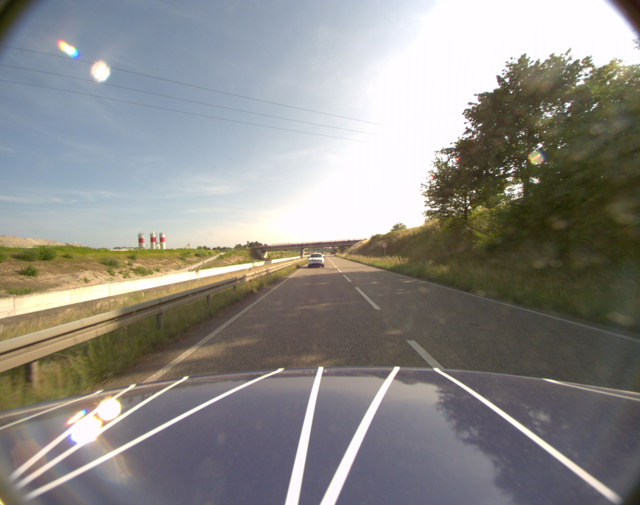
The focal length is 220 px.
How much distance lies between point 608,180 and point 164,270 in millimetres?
78424

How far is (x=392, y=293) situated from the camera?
8.84 m

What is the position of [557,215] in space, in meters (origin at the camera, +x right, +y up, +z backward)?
(10.21, 1.72, -9.72)

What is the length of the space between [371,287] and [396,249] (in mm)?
23165

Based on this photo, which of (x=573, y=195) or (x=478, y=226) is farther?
(x=478, y=226)

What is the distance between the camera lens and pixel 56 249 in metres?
41.1

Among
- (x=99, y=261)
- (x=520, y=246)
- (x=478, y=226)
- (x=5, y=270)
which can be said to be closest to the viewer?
(x=520, y=246)

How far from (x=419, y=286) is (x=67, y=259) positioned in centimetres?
6246

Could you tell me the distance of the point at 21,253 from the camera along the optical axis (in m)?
38.2

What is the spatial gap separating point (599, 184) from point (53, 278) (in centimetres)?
5961

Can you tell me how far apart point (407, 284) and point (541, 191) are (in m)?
7.29

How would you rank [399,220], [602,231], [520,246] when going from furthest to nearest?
[399,220] → [520,246] → [602,231]

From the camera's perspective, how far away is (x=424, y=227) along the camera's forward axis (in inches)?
1252

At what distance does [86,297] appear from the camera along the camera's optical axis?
2951 centimetres

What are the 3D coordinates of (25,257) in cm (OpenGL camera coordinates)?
(-4869, -48, -3697)

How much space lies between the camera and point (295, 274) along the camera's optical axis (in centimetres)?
1778

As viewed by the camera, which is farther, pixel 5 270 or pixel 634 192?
pixel 5 270

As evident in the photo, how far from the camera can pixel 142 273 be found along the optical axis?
53680mm

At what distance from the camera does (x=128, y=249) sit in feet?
213

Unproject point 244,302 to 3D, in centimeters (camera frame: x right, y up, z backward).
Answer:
(-272, -169, -796)

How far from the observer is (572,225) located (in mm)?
9591

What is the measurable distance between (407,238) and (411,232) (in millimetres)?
1772

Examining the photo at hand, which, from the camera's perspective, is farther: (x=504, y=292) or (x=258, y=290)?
(x=258, y=290)
